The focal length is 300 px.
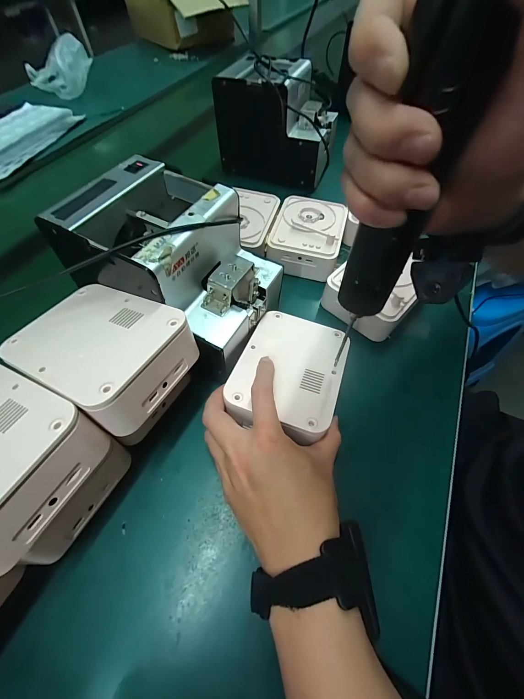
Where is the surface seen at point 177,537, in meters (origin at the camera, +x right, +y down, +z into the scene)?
(-0.073, 0.162, 0.258)

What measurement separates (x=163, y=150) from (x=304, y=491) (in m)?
0.828

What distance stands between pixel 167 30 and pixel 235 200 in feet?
3.991

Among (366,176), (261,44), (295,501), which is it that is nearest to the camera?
(366,176)

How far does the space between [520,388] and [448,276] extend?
131.9cm

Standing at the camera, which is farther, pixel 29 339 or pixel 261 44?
pixel 261 44

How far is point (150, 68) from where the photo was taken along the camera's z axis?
94.2 centimetres

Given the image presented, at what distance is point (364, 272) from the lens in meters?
0.186

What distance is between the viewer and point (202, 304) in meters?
0.289

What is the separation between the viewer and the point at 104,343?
22.4cm

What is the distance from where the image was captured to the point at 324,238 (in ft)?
1.313

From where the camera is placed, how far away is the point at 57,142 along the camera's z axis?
673mm

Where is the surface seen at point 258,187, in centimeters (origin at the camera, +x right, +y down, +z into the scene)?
(-0.7, -30.7, 56.7)

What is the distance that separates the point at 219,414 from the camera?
9.93 inches

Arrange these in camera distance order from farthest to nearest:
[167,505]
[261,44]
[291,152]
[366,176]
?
[261,44] > [291,152] > [167,505] > [366,176]

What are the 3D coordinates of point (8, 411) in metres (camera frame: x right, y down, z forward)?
(-0.166, 0.041, 0.196)

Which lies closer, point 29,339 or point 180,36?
point 29,339

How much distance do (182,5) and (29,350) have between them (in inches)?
61.18

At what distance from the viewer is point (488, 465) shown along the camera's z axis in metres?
0.324

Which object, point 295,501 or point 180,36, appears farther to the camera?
point 180,36

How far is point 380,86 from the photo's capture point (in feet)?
0.392

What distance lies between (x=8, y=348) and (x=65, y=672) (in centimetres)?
23.7

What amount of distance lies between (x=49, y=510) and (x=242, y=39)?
5.098ft
